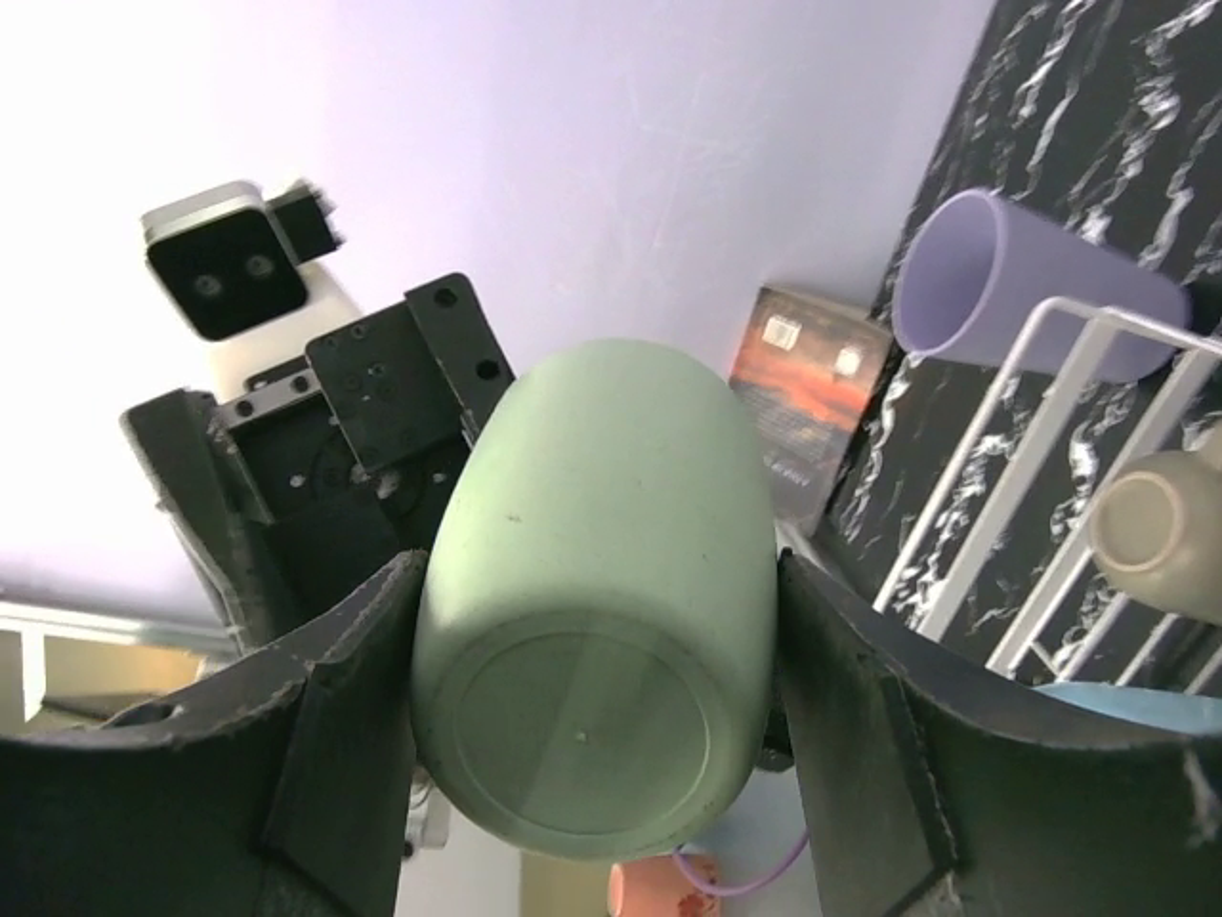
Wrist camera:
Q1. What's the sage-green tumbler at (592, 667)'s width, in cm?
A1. 5.5cm

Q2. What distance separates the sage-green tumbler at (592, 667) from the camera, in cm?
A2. 10.7cm

